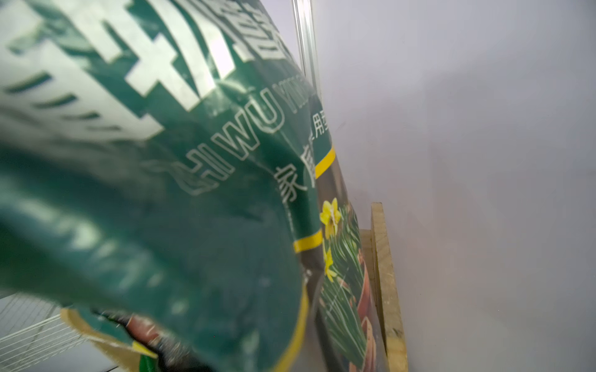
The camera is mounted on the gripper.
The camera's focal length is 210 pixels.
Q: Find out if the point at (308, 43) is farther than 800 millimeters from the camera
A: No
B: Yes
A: A: No
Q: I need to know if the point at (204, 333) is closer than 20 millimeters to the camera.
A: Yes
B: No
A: B: No
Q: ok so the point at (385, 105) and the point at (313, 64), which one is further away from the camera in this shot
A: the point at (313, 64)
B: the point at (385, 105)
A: A: the point at (313, 64)
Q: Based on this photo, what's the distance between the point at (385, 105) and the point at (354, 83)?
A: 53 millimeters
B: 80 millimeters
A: B: 80 millimeters
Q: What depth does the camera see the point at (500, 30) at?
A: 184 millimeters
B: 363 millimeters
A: A: 184 millimeters
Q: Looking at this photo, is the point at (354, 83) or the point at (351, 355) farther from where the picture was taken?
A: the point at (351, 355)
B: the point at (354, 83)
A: B: the point at (354, 83)
